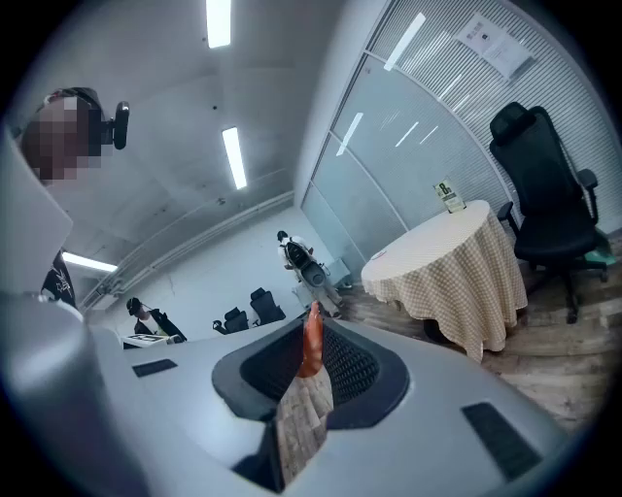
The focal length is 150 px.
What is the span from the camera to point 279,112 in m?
2.148

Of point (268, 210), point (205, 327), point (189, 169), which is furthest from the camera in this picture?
point (268, 210)

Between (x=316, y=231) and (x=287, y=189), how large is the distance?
1.421 m

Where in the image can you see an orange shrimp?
(313, 342)

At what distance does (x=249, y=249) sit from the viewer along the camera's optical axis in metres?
3.403

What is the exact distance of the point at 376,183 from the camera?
164.6 centimetres

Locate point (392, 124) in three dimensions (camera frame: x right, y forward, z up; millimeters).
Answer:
(786, 1089, 1216)

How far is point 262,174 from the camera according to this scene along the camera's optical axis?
328.2 centimetres

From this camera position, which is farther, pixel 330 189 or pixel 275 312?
pixel 275 312

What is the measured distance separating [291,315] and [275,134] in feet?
13.018

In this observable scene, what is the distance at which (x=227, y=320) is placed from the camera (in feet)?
7.849

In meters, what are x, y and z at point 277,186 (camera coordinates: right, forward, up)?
(-0.944, 3.748, 1.649)

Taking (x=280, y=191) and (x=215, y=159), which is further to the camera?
(x=280, y=191)

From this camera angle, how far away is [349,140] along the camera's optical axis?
1.595 m

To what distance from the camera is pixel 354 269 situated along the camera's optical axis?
3.067m

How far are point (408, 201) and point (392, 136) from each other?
0.711 m

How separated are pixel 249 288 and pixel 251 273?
0.361 m

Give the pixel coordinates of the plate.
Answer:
(378, 255)

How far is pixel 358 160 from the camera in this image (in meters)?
1.676
